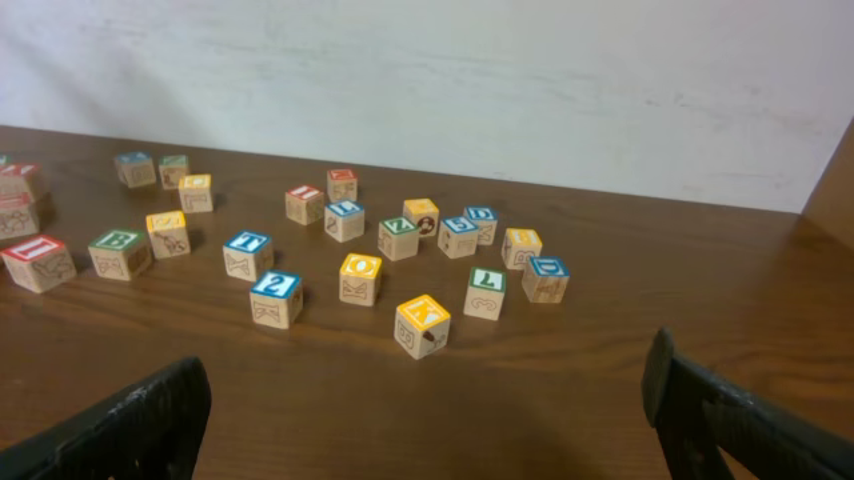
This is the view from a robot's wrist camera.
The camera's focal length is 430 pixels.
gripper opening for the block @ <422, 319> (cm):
4.3
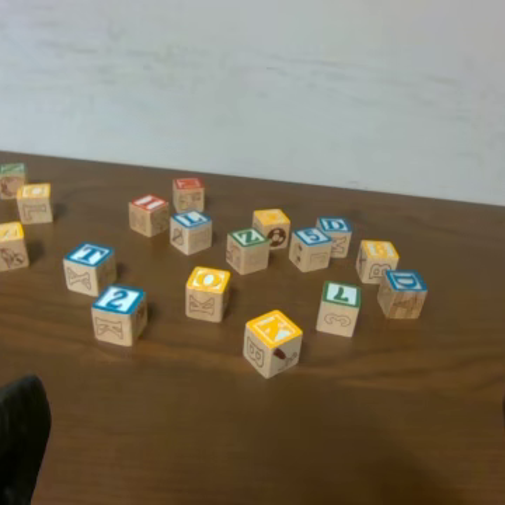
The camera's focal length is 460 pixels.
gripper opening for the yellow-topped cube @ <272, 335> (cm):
4.4
